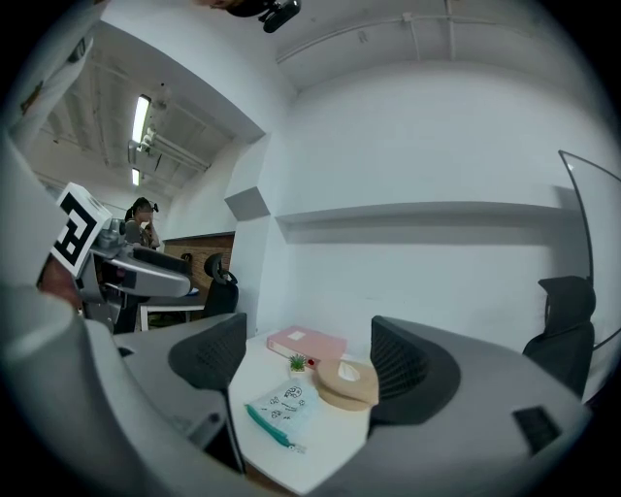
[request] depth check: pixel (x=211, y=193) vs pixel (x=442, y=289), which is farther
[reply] Pixel (x=211, y=193) sits farther back.
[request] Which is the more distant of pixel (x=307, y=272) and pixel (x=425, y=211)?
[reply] Pixel (x=307, y=272), it's more distant.
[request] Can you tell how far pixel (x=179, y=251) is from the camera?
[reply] 2.453 meters from the camera.
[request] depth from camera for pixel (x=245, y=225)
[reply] About 1.041 meters.
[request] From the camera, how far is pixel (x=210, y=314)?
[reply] The depth is 0.795 meters.
